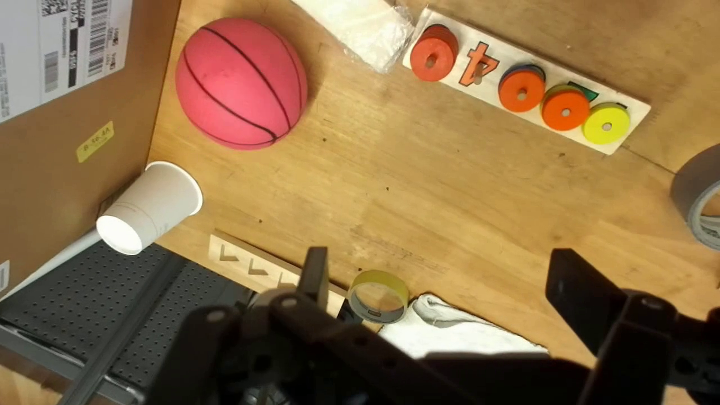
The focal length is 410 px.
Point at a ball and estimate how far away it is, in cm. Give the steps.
Position in the image: (241, 84)
Edges: (202, 131), (279, 35)
Apparent size = sqrt((279 - 202)**2 + (131 - 35)**2) = 123 px
Actual size ~ 11.6 cm
Distance from the camera = focal length * actual size / apparent size = 410 * 11.6 / 123 = 38.7 cm
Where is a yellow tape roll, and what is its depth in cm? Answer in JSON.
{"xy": [378, 275], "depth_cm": 57.0}
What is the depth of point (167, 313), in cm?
107.0
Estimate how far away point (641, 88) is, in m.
0.362
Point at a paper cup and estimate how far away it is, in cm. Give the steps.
Position in the image: (149, 208)
Edges: (114, 250), (187, 172)
Apparent size = sqrt((187 - 114)**2 + (250 - 172)**2) = 107 px
Actual size ~ 13.1 cm
Distance from the camera = focal length * actual size / apparent size = 410 * 13.1 / 107 = 50.2 cm
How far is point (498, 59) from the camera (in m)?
0.367
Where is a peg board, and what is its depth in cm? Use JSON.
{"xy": [636, 115], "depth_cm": 36.4}
